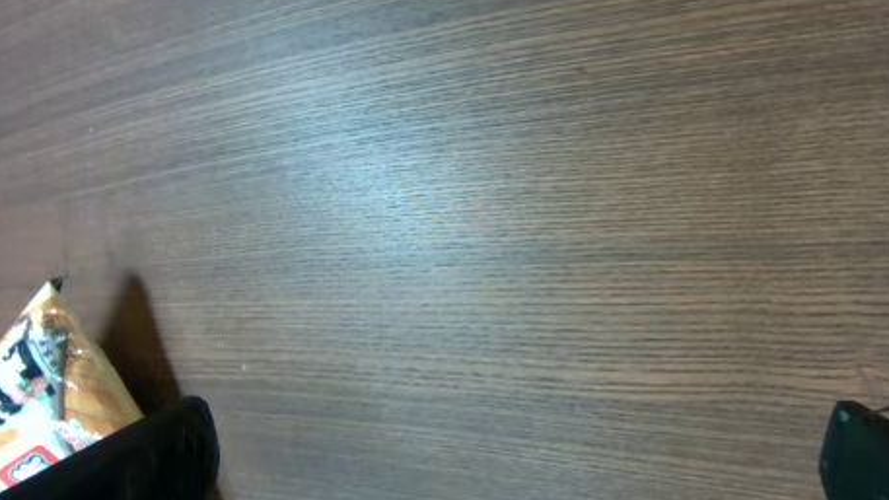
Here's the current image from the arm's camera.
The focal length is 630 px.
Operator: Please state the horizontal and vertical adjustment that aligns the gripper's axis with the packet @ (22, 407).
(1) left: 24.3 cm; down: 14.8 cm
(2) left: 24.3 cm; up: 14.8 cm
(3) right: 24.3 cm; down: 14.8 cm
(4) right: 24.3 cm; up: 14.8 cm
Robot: (1) left: 24.3 cm; down: 14.8 cm
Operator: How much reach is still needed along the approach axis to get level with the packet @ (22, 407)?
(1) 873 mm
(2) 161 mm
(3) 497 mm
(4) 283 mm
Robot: (2) 161 mm
